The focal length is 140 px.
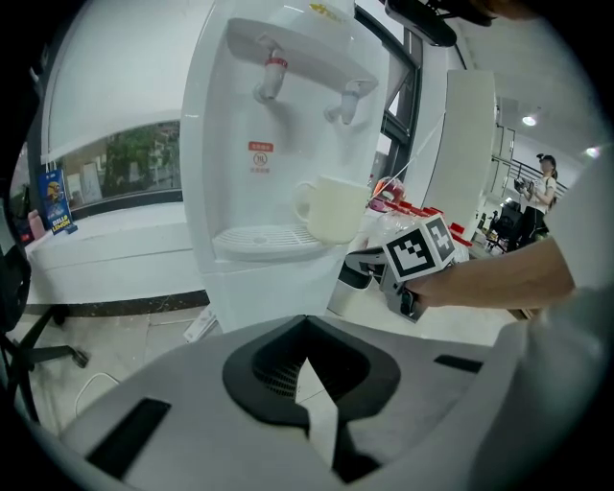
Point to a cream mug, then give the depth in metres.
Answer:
[334, 206], 0.187 metres

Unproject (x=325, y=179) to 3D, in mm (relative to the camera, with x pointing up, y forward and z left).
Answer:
(86, 179, -26)

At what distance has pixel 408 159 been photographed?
40.73 inches

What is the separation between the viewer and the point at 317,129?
0.624 feet

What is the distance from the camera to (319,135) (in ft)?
0.64

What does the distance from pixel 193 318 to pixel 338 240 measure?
2.138ft

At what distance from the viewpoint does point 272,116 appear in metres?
0.16

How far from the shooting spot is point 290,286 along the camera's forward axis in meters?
0.30

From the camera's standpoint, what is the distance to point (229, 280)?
0.22 meters

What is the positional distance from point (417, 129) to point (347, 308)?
1549mm

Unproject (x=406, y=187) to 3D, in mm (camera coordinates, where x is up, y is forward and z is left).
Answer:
(518, 1095, -900)

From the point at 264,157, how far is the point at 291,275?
213 millimetres

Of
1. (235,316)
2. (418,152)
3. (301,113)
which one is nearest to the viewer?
(301,113)

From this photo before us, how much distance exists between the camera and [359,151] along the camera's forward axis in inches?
8.75

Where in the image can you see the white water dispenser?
(278, 115)

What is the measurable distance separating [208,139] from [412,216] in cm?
85.0

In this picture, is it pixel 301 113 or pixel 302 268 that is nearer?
pixel 301 113

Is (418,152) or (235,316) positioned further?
(418,152)

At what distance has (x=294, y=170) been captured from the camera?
20.9 cm
